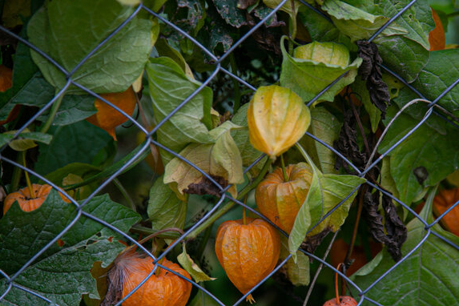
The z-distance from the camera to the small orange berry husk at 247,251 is 435 millimetres.
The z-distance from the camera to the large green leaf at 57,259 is 418 millimetres.
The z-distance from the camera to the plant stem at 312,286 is 473 millimetres.
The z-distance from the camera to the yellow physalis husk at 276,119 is 402 millimetres.
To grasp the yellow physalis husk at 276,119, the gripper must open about 42 millimetres.
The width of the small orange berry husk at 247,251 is 41 millimetres.
